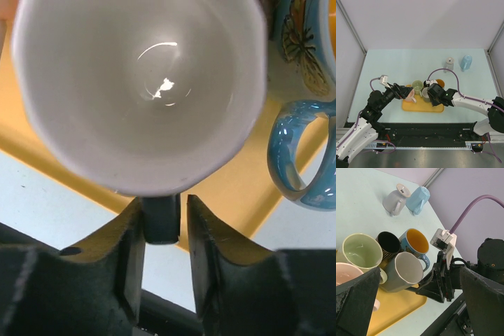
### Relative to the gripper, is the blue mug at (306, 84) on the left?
no

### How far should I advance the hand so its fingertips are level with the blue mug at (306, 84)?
0.9 cm

